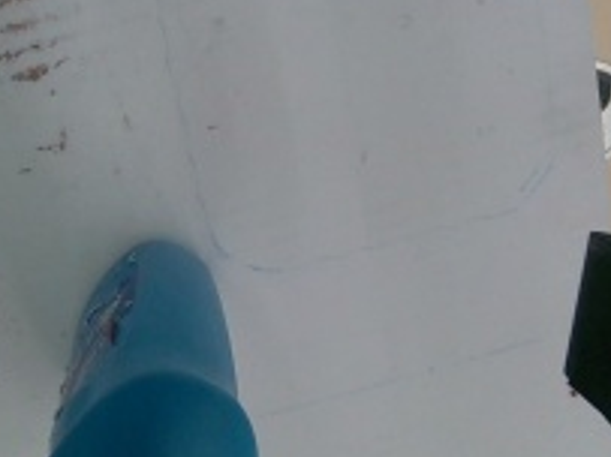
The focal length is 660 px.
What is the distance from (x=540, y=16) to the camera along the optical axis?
1.088 feet

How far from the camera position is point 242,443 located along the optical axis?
0.166m

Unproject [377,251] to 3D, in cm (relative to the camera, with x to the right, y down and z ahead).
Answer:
(3.5, 1.1, 33.4)

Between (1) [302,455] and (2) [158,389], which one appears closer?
(2) [158,389]

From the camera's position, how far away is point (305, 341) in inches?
13.16

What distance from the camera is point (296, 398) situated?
0.339m

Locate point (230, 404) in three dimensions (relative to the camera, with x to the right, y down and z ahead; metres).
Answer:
(-0.019, 0.045, 0.166)

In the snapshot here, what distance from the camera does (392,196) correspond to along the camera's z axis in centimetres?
33.1

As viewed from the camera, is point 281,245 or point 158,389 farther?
point 281,245

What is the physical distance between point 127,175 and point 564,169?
0.716 ft

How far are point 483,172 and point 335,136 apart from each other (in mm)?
78

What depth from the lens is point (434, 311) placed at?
34.7cm

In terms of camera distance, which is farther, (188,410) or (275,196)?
(275,196)

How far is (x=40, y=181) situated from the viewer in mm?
290

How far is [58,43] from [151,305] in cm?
14.2

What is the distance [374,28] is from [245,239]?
0.383 feet

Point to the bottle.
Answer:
(142, 416)

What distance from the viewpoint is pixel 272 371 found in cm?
33.3
